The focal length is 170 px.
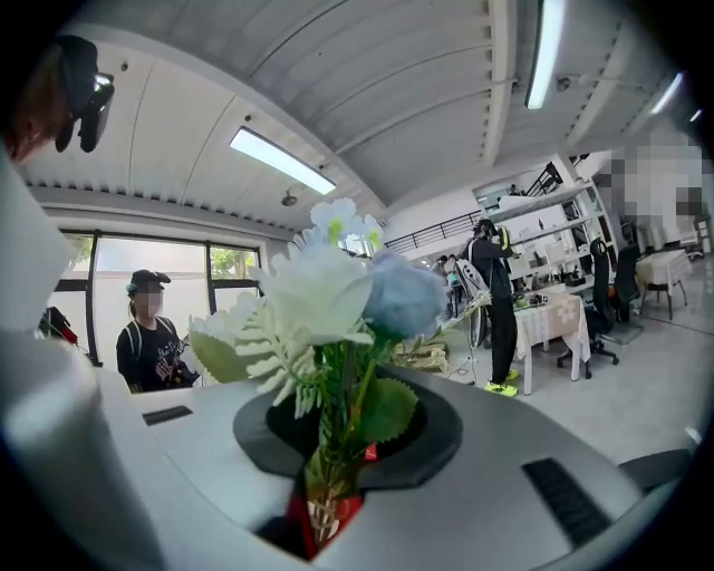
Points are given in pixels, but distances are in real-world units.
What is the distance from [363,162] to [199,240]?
106.77 inches

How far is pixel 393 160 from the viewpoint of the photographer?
197.7cm

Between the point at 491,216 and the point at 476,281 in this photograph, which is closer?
the point at 476,281

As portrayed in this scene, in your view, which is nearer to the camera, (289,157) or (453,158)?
(289,157)

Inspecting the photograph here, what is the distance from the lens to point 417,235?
7.888 meters

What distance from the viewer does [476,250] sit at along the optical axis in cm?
132.7

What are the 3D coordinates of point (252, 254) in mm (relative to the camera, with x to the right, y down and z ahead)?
(-1930, -495, 2928)

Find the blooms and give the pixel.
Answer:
(335, 296)

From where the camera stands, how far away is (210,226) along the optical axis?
2016 millimetres

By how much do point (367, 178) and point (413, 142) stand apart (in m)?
0.833

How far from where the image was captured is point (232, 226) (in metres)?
2.262

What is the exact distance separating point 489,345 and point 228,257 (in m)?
4.468

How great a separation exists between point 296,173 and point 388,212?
198.3 cm

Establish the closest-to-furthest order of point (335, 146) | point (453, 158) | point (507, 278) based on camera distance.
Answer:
point (507, 278) → point (335, 146) → point (453, 158)

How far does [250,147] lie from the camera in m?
1.037

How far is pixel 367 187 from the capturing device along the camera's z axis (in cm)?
223.4

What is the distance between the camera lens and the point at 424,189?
2635mm

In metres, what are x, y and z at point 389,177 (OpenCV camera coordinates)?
(0.558, -1.593, 2.347)
